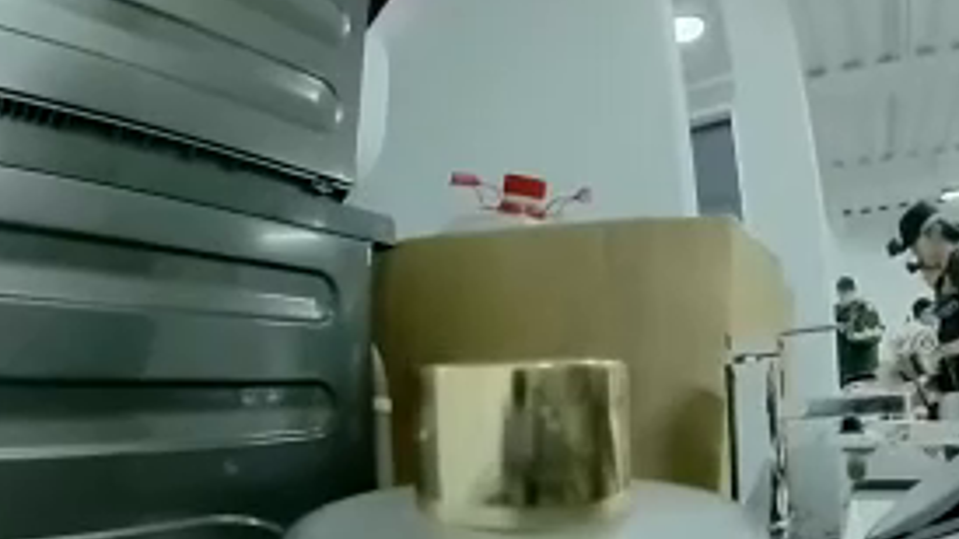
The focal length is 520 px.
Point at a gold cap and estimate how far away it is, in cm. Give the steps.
Location: (523, 446)
Opposite edges: (523, 362), (523, 526)
Size in the image = 526 - 362 = 164 px
Physical size ~ 2.6 cm
Distance from the camera = focal length * physical size / size in the image = 520 * 2.6 / 164 = 8.2 cm
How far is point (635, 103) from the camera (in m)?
1.141
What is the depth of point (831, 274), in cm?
167.6
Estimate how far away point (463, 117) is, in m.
1.441
